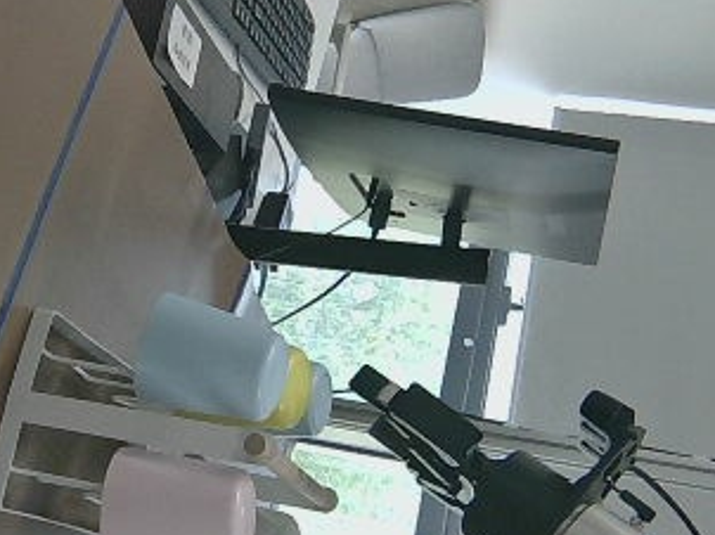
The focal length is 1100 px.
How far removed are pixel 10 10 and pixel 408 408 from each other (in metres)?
0.371

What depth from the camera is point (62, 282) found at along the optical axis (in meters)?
0.738

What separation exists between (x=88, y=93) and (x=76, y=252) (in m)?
0.110

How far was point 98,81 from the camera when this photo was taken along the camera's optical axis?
29.56 inches

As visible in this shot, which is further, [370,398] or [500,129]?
[500,129]

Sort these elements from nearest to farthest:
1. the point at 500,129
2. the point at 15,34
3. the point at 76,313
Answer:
1. the point at 15,34
2. the point at 76,313
3. the point at 500,129

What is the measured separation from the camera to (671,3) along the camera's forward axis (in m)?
2.525

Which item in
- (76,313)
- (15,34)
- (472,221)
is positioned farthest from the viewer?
(472,221)

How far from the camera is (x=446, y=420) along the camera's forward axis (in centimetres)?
76.4

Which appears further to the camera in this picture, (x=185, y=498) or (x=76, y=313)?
(x=76, y=313)

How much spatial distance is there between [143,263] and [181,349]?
0.641ft

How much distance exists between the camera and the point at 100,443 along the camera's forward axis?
82.8cm

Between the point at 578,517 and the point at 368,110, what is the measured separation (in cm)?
43.5

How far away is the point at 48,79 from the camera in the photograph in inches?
26.86

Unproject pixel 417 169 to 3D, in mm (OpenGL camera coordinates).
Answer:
(59, 99, -1129)

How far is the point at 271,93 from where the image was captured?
1029 millimetres

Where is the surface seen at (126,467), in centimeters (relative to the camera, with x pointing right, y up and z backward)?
(-14.1, -12.4, -66.6)

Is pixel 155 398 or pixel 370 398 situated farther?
pixel 370 398

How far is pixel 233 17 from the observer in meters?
1.252

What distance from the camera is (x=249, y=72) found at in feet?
4.458

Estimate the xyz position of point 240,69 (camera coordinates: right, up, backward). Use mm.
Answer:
(-140, 237, -1314)

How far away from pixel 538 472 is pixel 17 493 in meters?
0.346

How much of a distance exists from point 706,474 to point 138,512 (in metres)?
0.879
